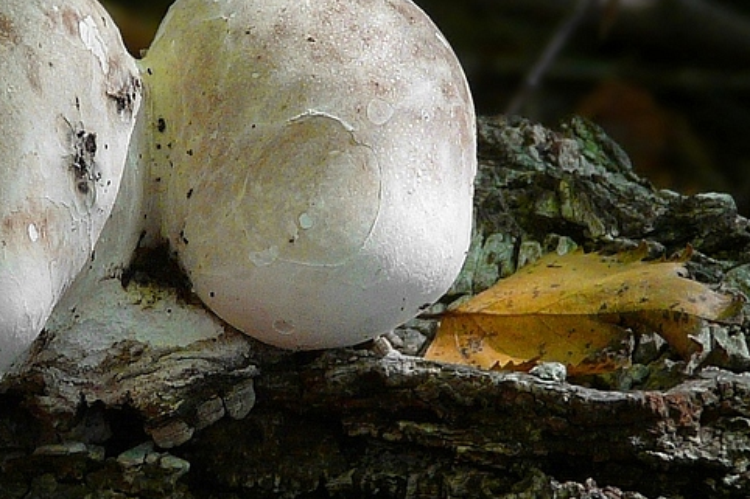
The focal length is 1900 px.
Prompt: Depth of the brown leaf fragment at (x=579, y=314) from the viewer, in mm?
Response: 313 mm, roughly.

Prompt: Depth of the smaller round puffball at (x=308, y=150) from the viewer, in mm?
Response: 290 mm, roughly.

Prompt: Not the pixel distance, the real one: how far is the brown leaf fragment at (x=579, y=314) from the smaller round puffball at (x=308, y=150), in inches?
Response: It's about 2.3 in.

